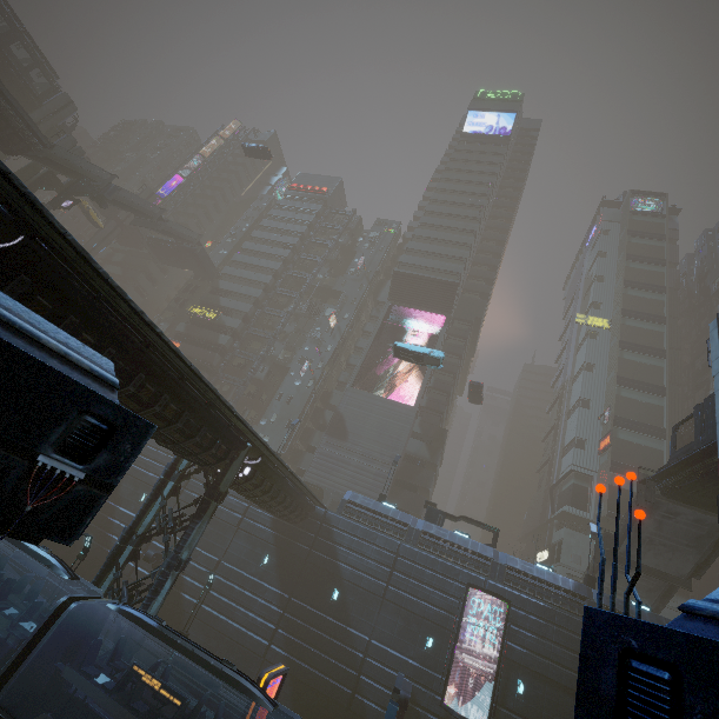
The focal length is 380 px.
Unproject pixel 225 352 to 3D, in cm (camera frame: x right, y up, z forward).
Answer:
(-1893, 105, 5306)

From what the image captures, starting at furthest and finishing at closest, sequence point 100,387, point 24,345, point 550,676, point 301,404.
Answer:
point 301,404
point 550,676
point 100,387
point 24,345

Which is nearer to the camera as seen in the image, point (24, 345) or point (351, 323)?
point (24, 345)

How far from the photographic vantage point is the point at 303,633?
2494 cm

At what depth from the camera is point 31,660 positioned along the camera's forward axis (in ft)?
36.3

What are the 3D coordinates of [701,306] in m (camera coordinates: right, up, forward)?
(62.23, 9.71, 68.16)

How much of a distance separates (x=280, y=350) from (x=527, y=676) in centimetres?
4284

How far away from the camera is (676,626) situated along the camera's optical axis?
233 cm

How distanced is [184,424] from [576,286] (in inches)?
3279

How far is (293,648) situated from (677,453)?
88.2 ft

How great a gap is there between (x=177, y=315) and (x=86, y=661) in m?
53.4

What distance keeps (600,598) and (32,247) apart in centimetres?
1068

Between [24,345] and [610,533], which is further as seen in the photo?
[610,533]

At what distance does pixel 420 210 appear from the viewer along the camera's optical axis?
231 feet

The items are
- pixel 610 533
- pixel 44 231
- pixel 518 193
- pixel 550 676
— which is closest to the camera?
pixel 44 231

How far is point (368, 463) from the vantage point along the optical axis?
41793mm

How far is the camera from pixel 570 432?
5155 cm

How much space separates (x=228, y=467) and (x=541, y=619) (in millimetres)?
21787

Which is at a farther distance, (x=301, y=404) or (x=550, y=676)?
(x=301, y=404)

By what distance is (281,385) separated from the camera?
166ft

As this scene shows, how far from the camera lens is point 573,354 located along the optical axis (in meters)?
62.3

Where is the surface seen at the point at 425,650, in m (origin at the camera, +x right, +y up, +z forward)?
(4.11, -18.20, 23.81)

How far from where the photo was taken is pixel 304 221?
64.8 m
